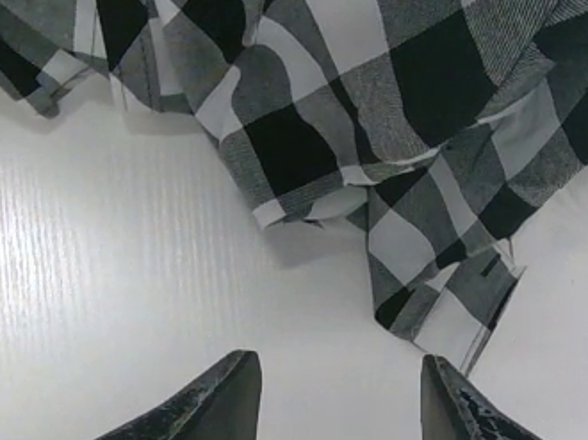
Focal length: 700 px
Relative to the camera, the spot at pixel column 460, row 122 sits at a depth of 0.229 m.
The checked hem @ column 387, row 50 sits 0.240 m from the camera.
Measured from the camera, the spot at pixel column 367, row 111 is 0.264 m away.
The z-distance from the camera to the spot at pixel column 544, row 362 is 0.408 m.
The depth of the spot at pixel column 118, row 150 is 0.398 m.
